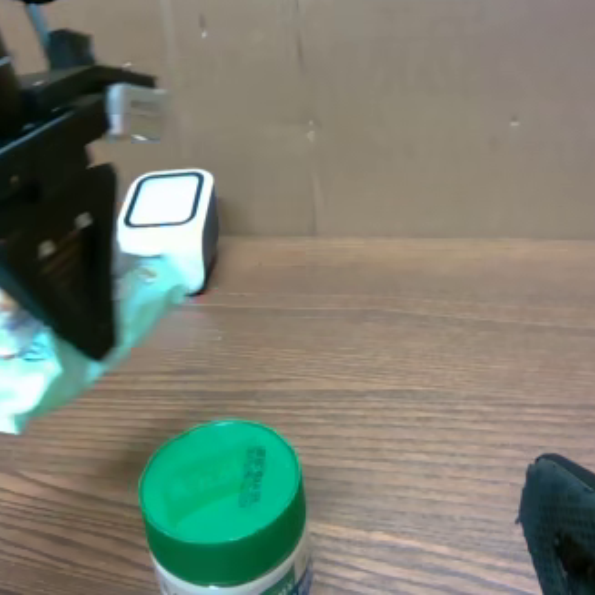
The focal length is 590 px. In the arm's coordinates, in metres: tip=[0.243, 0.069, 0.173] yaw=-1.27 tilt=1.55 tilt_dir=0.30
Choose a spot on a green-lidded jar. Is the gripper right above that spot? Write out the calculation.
Green-lidded jar: pixel (221, 488)
Going straight down, the gripper lands: below the picture
Error right in the picture ≈ -0.022 m
Error up in the picture ≈ 0.099 m
Picture right, in the arm's axes = (cos(yaw), sin(yaw)) = (cos(-1.27), sin(-1.27)) = (0.296, -0.955)
Picture up, in the arm's axes = (-sin(yaw), cos(yaw)) = (0.955, 0.296)
Move = error right × picture right + error up × picture up = -0.022 × (0.296, -0.955) + 0.099 × (0.955, 0.296) = (0.088, 0.050) m
Goal = tip + move = (0.243, 0.069) + (0.088, 0.050) = (0.331, 0.119) m
Distance to move = √(0.088² + 0.050²) = 0.101 m
Lined up (within 0.02 m)? 0.101 ≥ 0.02, so no
